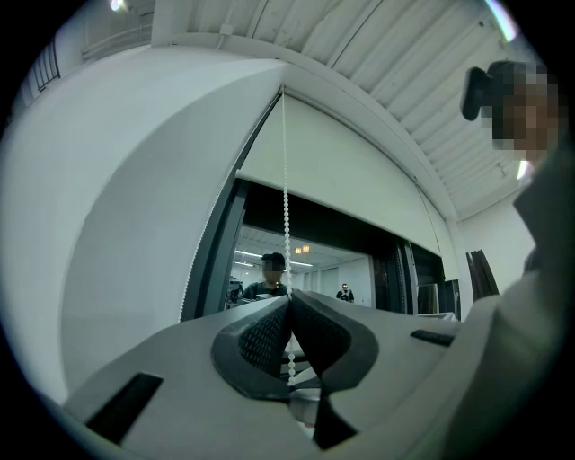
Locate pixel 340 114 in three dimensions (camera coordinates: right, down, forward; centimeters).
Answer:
(39.6, -84.3, 77.6)

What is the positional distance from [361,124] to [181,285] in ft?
4.449

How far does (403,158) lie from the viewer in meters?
0.993

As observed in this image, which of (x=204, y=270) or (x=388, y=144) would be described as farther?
(x=388, y=144)

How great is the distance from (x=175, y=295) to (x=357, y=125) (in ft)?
4.425

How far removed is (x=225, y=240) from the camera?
30.6cm

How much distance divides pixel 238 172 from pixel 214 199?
0.091 meters

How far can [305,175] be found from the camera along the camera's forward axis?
1.297 ft

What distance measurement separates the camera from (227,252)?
0.980 ft

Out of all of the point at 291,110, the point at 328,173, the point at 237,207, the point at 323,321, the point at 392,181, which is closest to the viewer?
the point at 323,321

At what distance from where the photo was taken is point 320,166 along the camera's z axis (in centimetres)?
44.8

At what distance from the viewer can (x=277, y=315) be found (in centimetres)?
8.2

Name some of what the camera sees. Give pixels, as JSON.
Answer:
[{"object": "bead chain", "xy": [286, 207]}]

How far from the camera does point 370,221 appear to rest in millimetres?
446

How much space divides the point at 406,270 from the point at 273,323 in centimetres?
80.3

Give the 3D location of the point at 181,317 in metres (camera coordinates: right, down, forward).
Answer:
(-0.197, 0.165, 0.186)

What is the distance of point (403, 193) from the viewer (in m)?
0.760

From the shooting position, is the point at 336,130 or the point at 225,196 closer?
the point at 225,196
